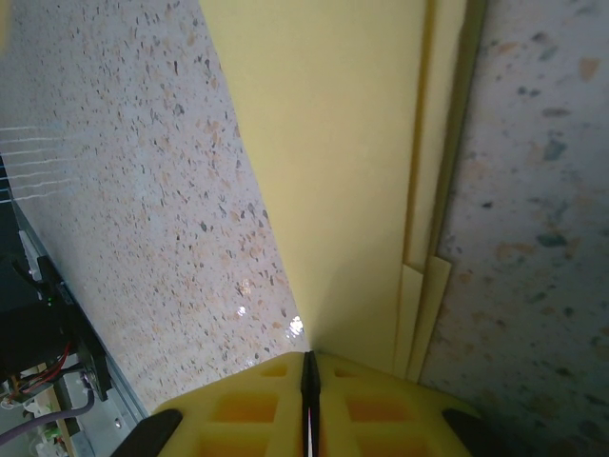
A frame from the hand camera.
Distance, the spot at pixel (164, 54) to the paper near (343, 171) in inches? Round it.
Answer: 3 inches
Depth of the paper near (343, 171) from the viewer?
(1) 3 inches (2) 4 inches
Answer: (1)
Tell me the distance from the viewpoint to the spot at pixel (461, 259).
(1) 5 inches (2) 2 inches
Answer: (2)
is the spot at pixel (164, 54) more distant from the lens than the spot at pixel (459, 403)
(1) No (2) Yes
Answer: (2)
